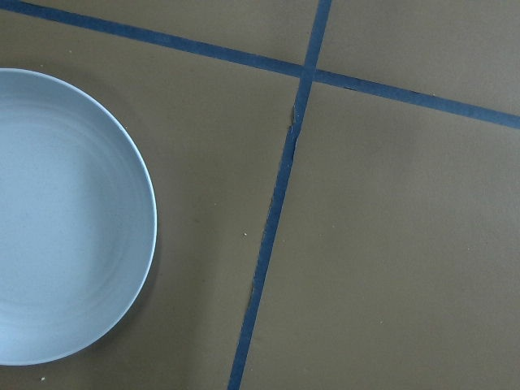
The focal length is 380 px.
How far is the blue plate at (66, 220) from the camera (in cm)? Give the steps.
Physical span ≈ 20.3 cm
Edges: (78, 89), (78, 350)
Span in pixels = 350 - 89 = 261 px
Depth = focal length × physical span / span in pixels = 380 × 20.3 / 261 = 29.6 cm
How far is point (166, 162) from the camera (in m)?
0.31
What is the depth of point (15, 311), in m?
0.30
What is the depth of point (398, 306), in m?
0.32
